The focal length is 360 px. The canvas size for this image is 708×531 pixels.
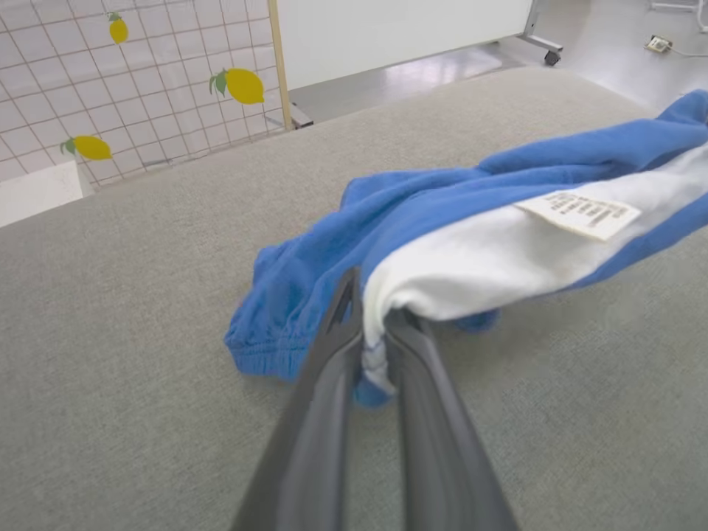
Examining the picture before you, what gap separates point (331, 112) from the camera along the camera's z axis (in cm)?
114.1

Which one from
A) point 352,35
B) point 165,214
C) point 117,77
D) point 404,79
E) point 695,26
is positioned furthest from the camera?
point 695,26

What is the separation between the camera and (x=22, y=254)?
0.892ft

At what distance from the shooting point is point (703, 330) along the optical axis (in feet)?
0.82

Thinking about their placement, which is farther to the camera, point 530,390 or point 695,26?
point 695,26

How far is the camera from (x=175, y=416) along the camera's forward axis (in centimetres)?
19.7

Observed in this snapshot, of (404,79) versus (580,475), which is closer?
(580,475)

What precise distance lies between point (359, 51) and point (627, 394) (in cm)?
113.4

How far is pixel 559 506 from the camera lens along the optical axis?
0.18m

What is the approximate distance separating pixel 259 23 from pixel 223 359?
29.92 inches

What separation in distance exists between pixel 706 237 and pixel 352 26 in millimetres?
1015

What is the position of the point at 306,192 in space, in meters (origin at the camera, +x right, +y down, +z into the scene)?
(-0.043, -0.066, 0.319)

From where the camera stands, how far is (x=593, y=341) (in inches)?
9.42

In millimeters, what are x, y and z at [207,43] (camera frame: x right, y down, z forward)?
(-292, -443, 691)

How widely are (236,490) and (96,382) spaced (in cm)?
10.5

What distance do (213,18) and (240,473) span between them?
0.79 metres

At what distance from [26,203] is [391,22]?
1040 millimetres

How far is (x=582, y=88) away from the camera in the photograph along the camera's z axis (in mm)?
510

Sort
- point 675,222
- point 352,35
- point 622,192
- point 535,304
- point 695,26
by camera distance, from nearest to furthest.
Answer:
point 622,192 < point 675,222 < point 535,304 < point 352,35 < point 695,26

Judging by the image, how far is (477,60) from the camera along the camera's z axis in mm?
1335

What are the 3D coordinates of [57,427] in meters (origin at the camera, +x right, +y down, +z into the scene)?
(-0.159, 0.087, 0.190)

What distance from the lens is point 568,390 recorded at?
21.9 cm
